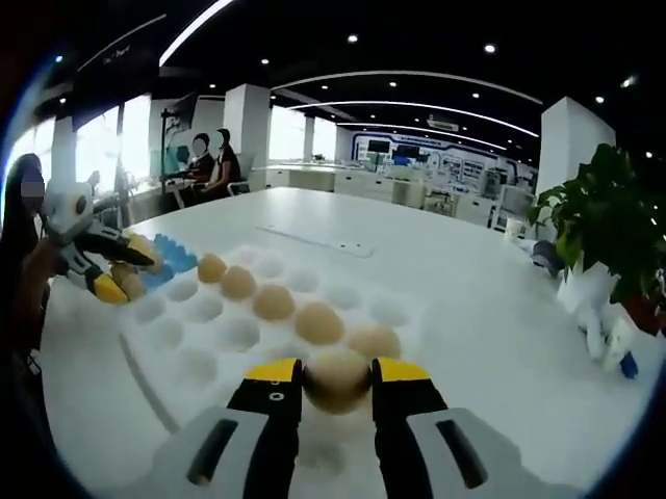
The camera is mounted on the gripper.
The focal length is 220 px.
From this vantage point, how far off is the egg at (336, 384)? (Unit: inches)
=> Somewhere near 3.8 inches.
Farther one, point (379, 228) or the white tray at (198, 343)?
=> Probably point (379, 228).
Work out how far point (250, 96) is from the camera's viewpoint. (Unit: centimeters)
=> Around 318.9 centimeters.
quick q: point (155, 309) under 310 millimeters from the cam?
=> Yes.
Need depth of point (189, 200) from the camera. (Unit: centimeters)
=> 185.0 centimeters or so.
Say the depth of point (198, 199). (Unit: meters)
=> It's roughly 1.868 meters from the lens.
